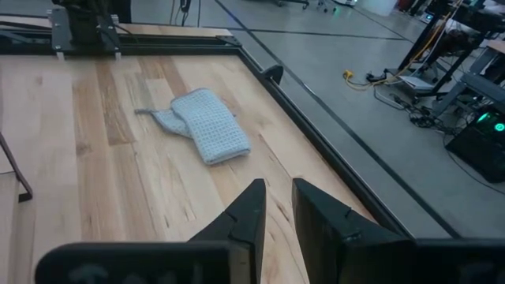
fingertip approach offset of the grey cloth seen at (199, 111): 36 cm
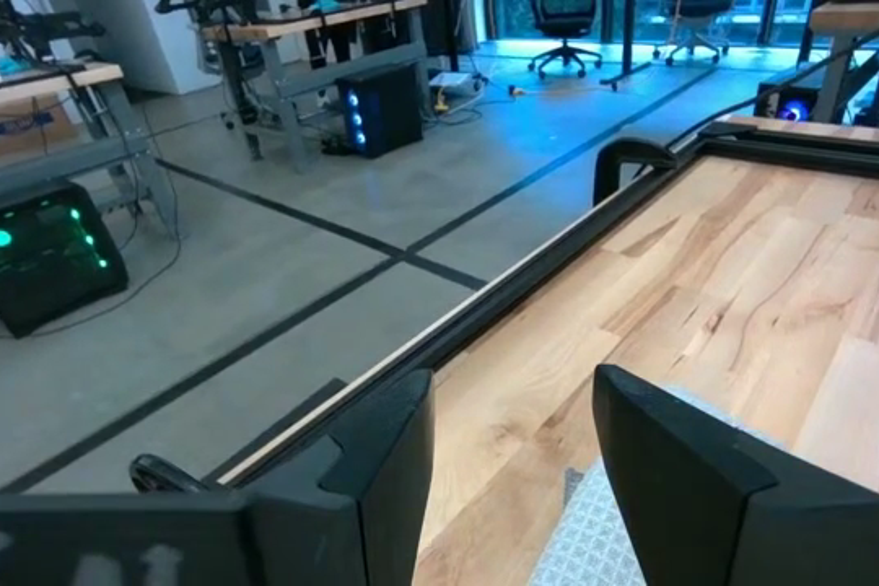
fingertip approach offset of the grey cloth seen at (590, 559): 9 cm
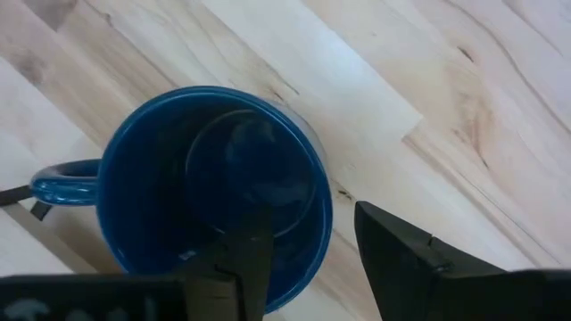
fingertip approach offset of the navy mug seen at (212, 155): 9 cm
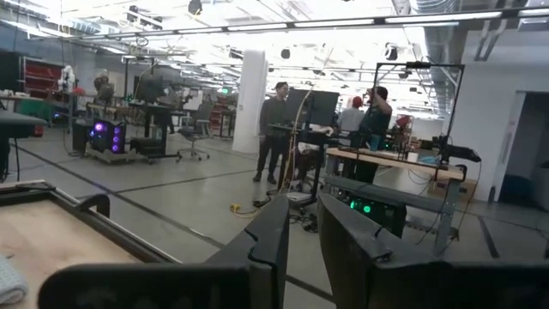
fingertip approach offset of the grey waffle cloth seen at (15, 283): 17 cm
